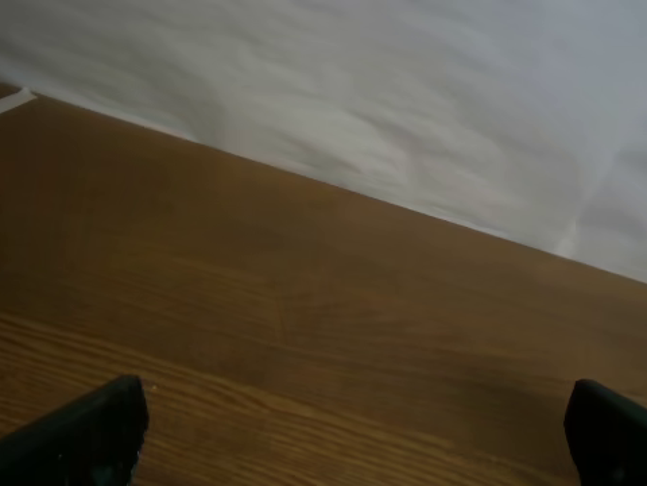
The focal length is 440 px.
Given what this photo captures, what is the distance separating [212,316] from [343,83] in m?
0.365

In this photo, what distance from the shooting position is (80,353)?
30.3cm

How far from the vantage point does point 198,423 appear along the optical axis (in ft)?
0.911

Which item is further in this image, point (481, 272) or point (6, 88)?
point (6, 88)

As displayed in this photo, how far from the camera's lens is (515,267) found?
561mm

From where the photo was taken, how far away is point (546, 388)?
14.76 inches

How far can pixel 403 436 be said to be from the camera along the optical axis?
0.300 m

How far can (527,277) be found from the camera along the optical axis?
0.547 metres

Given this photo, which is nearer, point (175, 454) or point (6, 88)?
point (175, 454)

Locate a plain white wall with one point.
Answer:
[469, 110]

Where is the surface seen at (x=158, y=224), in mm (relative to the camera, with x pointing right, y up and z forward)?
(-166, 18, 453)

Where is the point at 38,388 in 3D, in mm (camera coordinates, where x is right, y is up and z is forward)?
(-174, -89, 276)

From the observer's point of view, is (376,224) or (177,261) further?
(376,224)

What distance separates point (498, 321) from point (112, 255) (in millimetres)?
378

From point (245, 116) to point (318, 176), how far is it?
13.1cm

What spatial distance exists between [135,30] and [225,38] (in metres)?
0.123

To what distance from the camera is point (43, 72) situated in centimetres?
64.1

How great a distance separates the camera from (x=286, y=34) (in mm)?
558
